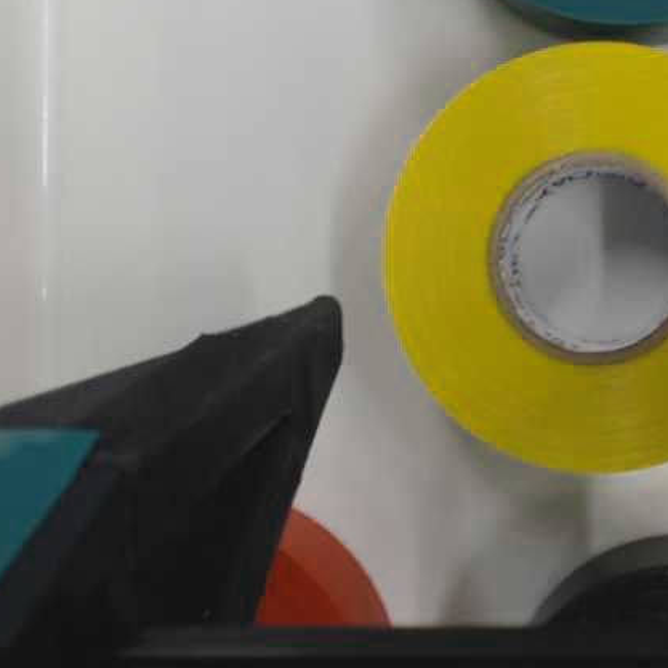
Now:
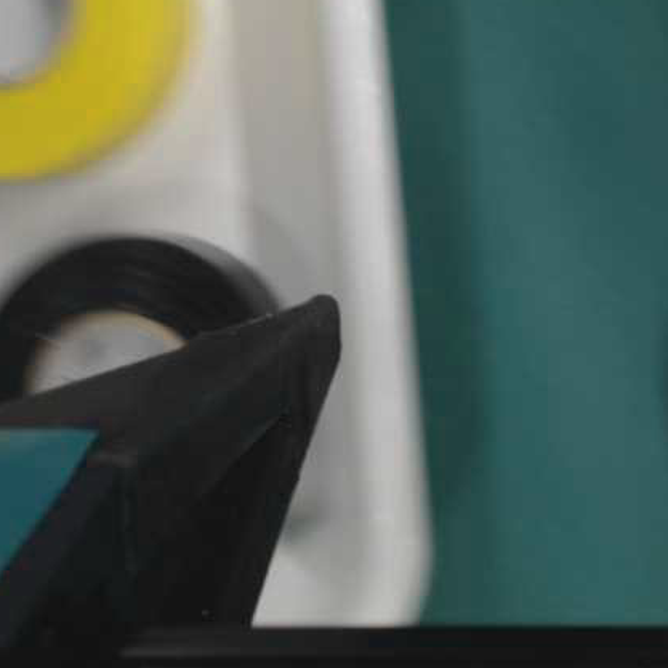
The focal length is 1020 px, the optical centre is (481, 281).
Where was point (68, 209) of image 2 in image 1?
[618, 490]
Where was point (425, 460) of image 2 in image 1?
out of view
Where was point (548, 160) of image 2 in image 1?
out of view
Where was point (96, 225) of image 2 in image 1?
[652, 515]
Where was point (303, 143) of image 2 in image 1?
out of view
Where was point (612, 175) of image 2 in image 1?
out of view
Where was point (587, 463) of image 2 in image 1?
out of view
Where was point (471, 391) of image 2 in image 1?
out of view
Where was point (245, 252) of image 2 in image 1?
out of view
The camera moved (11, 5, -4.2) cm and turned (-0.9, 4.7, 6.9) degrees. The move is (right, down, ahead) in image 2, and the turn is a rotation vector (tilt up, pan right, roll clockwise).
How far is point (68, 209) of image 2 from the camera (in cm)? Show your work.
Same point in image 1: (618, 490)
Lens distortion: small
Without the rotation = (618, 490) rotated by (0.9, -4.7, -6.9) degrees = (556, 459)
Shift in x = 556 - 68 = 488 px
Pixels from centre = 556 - 481 = 75 px
Depth = (focal length * move right - pixels from centre * move ahead) / shift = (1020 * 11 - 75 * (-4.2)) / 488 = (11220 - (-315)) / 488 = 11535 / 488 = 23.6 cm
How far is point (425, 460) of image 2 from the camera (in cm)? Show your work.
Same point in image 1: out of view, so can't triangulate
Depth ~ 23.2 cm
